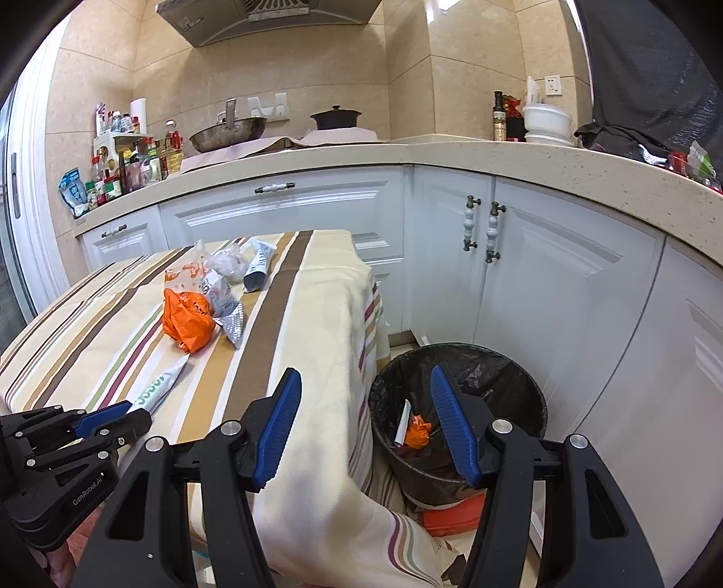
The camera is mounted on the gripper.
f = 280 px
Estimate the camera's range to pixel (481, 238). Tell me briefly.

It's roughly 514 millimetres from the lens.

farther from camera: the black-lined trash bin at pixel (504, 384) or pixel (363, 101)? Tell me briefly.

Pixel (363, 101) is the farther one.

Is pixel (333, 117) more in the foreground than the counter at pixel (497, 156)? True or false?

false

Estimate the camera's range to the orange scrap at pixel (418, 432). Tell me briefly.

Approximately 422 millimetres.

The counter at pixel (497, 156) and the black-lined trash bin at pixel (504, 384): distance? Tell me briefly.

That's roughly 384 millimetres.

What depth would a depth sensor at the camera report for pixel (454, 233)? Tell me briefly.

Roughly 623 millimetres.

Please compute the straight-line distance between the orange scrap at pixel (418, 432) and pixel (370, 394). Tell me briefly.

Somewhere around 127 millimetres.

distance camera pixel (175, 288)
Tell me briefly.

The depth is 259 millimetres.

